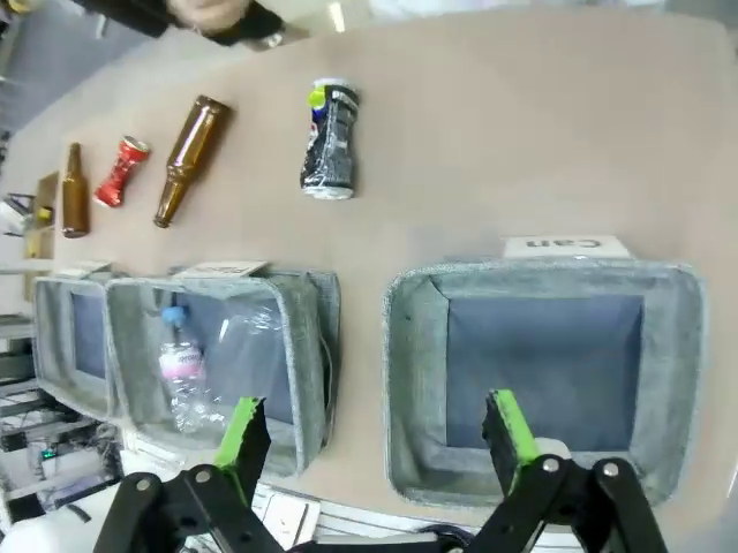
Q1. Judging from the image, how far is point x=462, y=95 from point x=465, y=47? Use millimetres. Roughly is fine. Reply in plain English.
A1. They're about 62mm apart.

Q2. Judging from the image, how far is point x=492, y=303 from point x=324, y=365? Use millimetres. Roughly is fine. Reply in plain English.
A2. They're about 192mm apart.

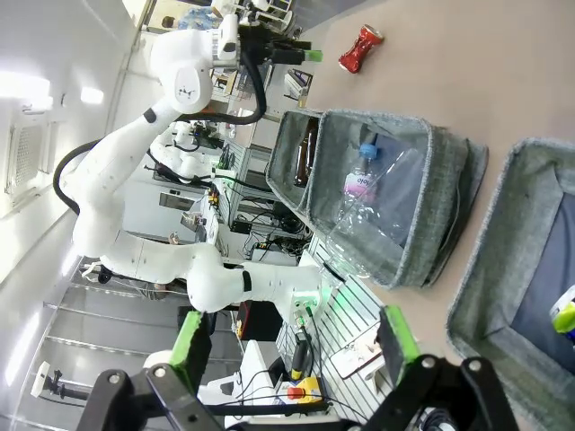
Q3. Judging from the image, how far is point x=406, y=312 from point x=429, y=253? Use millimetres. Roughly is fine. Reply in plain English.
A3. They're about 126mm apart.

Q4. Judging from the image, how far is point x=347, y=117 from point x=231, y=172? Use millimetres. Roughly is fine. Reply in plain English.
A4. They're about 1895mm apart.

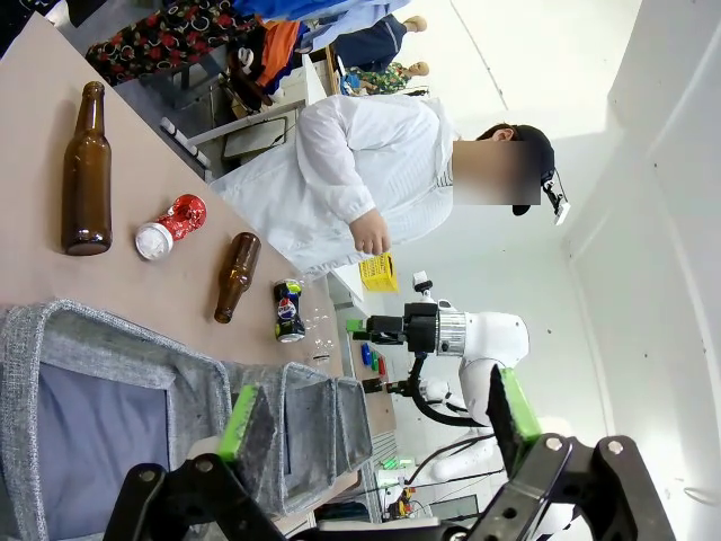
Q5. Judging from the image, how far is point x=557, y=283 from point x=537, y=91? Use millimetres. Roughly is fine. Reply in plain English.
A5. They're about 2024mm apart.

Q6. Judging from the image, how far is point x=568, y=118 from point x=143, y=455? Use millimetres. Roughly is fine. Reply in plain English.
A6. They're about 2788mm apart.

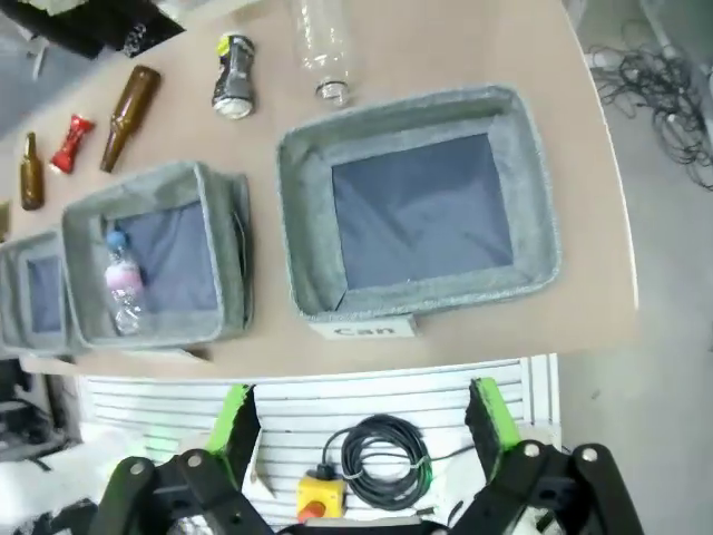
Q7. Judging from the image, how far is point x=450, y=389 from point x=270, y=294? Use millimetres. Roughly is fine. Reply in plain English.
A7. They're about 305mm apart.

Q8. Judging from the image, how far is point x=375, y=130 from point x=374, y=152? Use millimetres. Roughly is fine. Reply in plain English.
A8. They're about 28mm apart.

